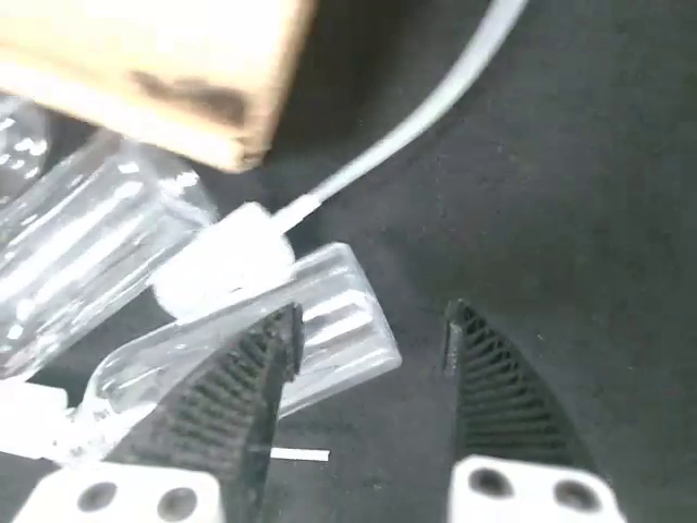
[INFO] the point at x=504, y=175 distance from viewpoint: 16.5 centimeters
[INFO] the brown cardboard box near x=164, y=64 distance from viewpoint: 15.5 centimeters
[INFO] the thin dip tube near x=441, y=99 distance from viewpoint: 15.9 centimeters
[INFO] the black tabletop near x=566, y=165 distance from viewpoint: 16.5 centimeters
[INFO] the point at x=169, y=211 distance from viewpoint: 16.0 centimeters
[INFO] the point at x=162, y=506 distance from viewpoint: 7.4 centimeters
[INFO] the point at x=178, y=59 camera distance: 15.4 centimeters
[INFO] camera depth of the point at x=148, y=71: 15.5 centimeters
